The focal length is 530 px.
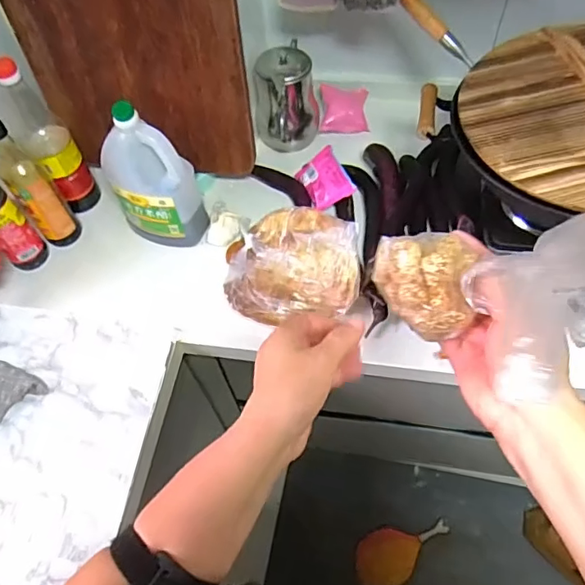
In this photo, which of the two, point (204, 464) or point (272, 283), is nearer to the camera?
point (204, 464)

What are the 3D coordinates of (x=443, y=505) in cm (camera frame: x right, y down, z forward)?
(38.4, 54.1, 133.6)

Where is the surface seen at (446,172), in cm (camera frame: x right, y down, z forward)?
(27.4, -21.4, 93.6)

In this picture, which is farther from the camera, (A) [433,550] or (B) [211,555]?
(A) [433,550]

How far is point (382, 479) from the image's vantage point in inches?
54.74

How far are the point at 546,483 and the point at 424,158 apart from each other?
727 millimetres

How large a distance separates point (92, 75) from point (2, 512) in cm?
63.8

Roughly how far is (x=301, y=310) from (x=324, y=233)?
12.6 cm

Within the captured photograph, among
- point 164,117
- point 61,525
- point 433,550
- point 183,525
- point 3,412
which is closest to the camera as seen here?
point 183,525

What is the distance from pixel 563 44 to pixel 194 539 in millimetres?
847

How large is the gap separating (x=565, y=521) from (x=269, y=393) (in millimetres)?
196

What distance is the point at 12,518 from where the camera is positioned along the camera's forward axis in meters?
0.68

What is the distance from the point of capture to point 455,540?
52.30 inches

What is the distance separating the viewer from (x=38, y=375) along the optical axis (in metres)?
0.78

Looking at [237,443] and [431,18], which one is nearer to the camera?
[237,443]

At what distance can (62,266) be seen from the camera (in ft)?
2.93

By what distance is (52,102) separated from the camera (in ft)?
2.83

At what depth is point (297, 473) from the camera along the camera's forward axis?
1365mm

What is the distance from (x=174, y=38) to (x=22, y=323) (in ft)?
1.62

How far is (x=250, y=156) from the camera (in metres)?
0.90

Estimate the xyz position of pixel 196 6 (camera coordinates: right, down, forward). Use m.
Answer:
(-0.131, -0.388, 0.713)

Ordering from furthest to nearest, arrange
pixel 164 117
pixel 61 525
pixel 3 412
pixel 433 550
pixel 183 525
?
pixel 433 550
pixel 164 117
pixel 3 412
pixel 61 525
pixel 183 525

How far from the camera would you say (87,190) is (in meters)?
0.92
